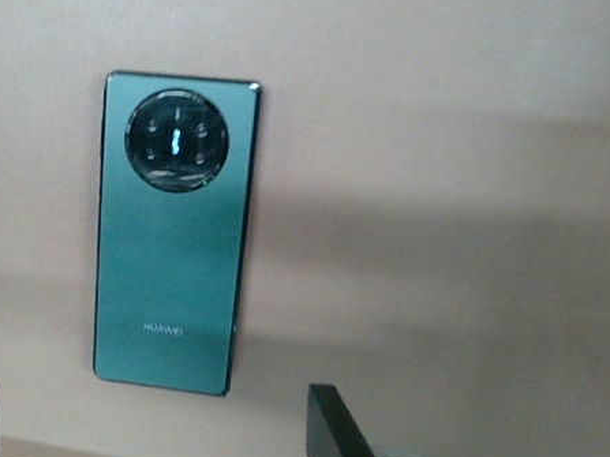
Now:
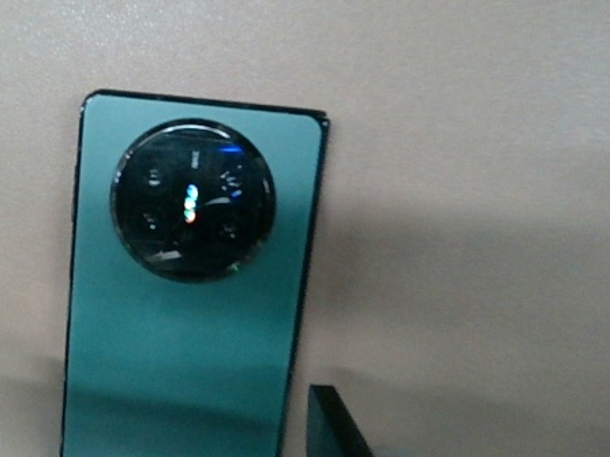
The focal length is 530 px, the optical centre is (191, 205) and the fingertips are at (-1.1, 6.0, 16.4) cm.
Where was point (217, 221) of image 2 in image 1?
[192, 152]
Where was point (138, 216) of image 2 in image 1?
[143, 150]
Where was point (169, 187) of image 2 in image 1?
[162, 131]
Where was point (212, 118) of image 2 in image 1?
[187, 87]
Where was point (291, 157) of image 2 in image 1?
[237, 114]
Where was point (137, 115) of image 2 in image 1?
[140, 87]
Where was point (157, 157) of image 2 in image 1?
[154, 113]
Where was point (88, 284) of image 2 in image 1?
[110, 199]
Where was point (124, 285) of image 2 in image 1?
[134, 198]
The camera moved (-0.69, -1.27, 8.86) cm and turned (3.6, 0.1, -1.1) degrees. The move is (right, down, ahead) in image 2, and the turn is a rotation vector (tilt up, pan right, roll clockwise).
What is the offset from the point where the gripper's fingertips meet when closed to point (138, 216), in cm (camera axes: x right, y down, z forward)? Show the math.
Match in image 1: (143, 150)
Lens distortion: small
With the camera's turn undone = (143, 150) rotated by (-3.6, -0.1, 1.1) degrees = (143, 183)
Shift in y = 183 - 216 = -33 px
Pixels from centre = 183 - 205 = -22 px
Depth = (focal length * move down - pixels from centre * move ahead) / shift = (530 * (-1.27) - (-22) * 8.86) / (-33) = (-673.1 - (-194.92)) / (-33) = -478.18 / (-33) = 14.5 cm
Right of the camera = (x - centre x) * depth / focal length = (138 - 191) * 14.5 / 530 = -1.4 cm
Down from the camera = (y - centre y) * depth / focal length = (216 - 205) * 14.5 / 530 = 0.3 cm
From the fingertips = (right, down, depth) - fingertips = (-1.4, 0.3, 14.5) - (-1.1, 6.0, 16.4) = (-0.3, -5.7, -1.9) cm
Between the fingers? no
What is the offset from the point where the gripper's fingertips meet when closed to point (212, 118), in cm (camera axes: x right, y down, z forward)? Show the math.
Match in image 1: (187, 87)
Lens distortion: small
With the camera's turn undone = (187, 87) rotated by (-3.6, -0.1, 1.1) degrees = (188, 121)
Shift in x = 188 - 212 = -24 px
Pixels from centre = 188 - 191 = -3 px
Depth = (focal length * move right - pixels from centre * move ahead) / shift = (530 * (-0.69) - (-3) * 8.86) / (-24) = (-365.7 - (-26.58)) / (-24) = -339.12 / (-24) = 14.1 cm
Right of the camera = (x - centre x) * depth / focal length = (212 - 191) * 14.1 / 530 = 0.6 cm
Down from the camera = (y - centre y) * depth / focal length = (118 - 205) * 14.1 / 530 = -2.3 cm
From the fingertips = (right, down, depth) - fingertips = (0.6, -2.3, 14.1) - (-1.1, 6.0, 16.4) = (1.7, -8.3, -2.3) cm
Between the fingers? no
